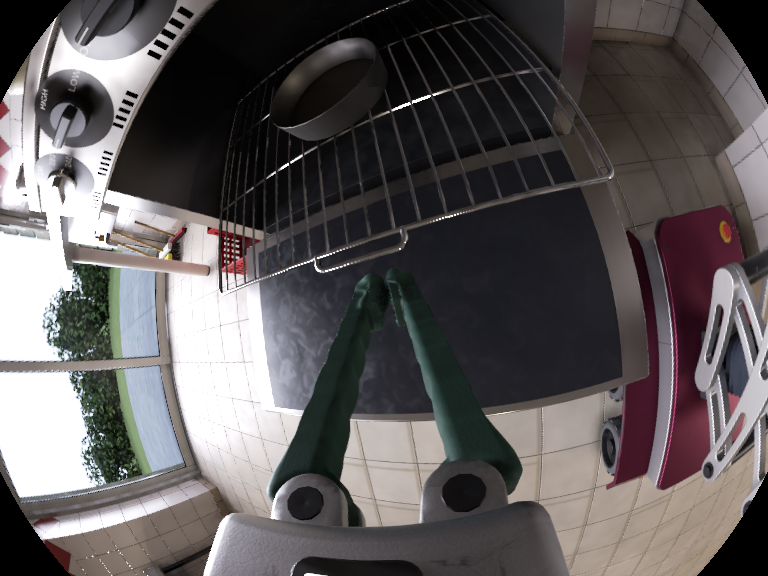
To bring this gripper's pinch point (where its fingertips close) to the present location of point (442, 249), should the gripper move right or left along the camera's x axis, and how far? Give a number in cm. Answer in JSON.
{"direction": "right", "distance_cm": 8.1}

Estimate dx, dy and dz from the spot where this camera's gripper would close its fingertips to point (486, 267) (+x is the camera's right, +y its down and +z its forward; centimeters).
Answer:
(13.6, -2.8, 15.3)

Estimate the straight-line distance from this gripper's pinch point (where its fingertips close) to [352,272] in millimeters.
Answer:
248

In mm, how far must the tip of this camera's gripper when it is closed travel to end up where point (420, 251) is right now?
209

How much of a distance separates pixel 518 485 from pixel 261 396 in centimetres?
79.4

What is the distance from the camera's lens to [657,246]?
0.924ft

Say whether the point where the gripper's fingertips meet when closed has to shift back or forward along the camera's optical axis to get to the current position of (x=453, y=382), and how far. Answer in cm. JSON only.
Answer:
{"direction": "back", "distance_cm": 10.0}

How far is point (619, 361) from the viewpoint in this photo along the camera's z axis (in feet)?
0.76

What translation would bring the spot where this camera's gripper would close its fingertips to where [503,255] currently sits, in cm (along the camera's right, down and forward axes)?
(15.9, -4.5, 14.4)

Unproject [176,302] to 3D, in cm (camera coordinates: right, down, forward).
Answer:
(-158.6, 11.1, 151.0)

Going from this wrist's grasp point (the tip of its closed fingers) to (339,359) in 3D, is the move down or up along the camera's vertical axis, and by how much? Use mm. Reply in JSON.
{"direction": "down", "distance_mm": 28}

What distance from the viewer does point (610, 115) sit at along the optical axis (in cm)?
48.1

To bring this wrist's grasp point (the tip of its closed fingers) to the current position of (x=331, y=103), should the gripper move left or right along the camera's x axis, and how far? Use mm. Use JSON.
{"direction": "left", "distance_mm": 85}

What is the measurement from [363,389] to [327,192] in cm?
38.0

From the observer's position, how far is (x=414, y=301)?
0.13m

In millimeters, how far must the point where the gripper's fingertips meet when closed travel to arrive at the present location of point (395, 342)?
213

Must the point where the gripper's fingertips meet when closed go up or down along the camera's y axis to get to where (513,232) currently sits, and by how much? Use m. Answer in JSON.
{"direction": "up", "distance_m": 0.076}

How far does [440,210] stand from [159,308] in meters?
2.32

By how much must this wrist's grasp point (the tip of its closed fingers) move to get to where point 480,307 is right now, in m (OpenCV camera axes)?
(0.127, 0.025, 0.151)

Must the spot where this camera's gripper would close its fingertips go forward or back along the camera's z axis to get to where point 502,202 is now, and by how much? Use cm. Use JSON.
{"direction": "forward", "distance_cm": 5.5}
